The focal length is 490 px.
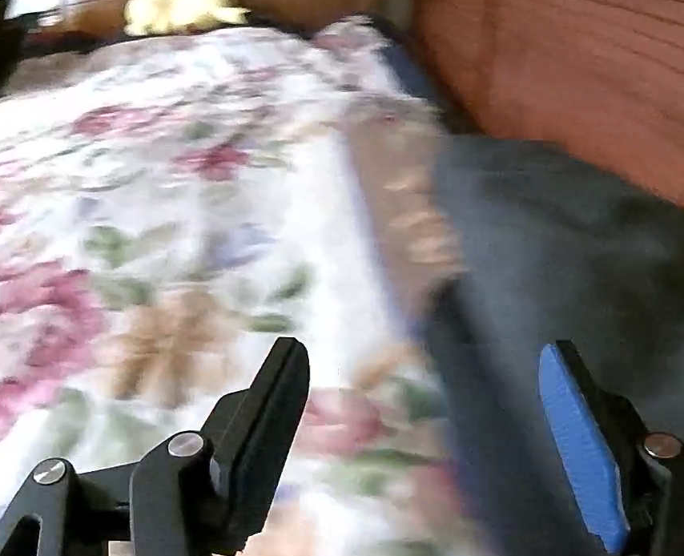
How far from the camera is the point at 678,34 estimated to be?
417 mm

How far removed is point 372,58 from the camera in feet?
4.715

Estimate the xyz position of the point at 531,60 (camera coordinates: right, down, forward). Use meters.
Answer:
(0.313, -0.366, 0.761)

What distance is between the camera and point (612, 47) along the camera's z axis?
1.782ft

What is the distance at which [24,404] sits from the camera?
36.4 cm

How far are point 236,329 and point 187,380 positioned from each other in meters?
0.071

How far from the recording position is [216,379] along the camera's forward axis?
0.398 m

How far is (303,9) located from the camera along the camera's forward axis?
70.20 inches

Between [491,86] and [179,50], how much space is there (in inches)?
42.48

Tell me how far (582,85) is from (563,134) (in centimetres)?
9.1

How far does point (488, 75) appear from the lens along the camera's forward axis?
946mm

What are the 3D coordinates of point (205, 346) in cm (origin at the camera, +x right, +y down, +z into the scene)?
(-11.9, 6.0, 43.1)

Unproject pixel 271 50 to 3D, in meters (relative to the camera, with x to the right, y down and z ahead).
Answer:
(-0.243, -0.715, 1.506)

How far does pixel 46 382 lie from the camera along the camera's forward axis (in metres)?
0.387

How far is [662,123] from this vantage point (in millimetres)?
477
